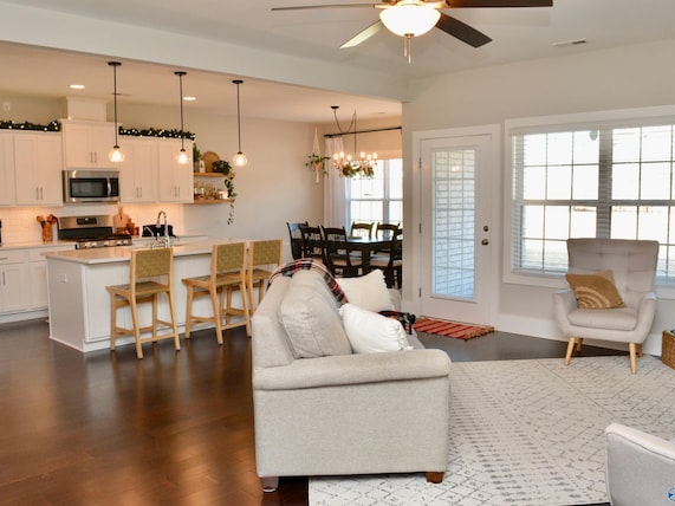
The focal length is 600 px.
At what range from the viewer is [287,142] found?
10825mm

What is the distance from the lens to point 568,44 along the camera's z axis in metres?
5.32

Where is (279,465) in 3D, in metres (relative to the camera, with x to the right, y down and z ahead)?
(-0.28, 1.02, 2.90)

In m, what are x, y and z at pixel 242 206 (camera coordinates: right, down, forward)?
(-1.60, -0.79, 10.19)

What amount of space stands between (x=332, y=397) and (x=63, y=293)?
4.10 m

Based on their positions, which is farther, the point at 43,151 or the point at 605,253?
the point at 43,151

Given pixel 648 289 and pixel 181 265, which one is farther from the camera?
pixel 181 265

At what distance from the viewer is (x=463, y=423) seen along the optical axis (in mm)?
3779

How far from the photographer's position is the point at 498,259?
6.41 metres

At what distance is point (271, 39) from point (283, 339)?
10.3 feet

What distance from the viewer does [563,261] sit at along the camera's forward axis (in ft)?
19.5

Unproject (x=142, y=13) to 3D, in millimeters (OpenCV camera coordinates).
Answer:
(-1403, -1723, 4339)

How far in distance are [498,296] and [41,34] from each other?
4.81 metres

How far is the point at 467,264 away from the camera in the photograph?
6.69 metres

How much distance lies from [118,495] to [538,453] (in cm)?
222

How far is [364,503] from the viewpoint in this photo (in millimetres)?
2826

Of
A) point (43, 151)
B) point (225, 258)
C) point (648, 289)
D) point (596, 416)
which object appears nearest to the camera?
point (596, 416)

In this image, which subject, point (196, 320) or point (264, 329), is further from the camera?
point (196, 320)

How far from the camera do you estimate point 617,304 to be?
5.05 meters

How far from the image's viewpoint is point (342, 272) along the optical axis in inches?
348

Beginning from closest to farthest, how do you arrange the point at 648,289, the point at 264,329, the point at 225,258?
1. the point at 264,329
2. the point at 648,289
3. the point at 225,258

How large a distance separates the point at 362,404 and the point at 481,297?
3959 mm

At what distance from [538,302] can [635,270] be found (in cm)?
111
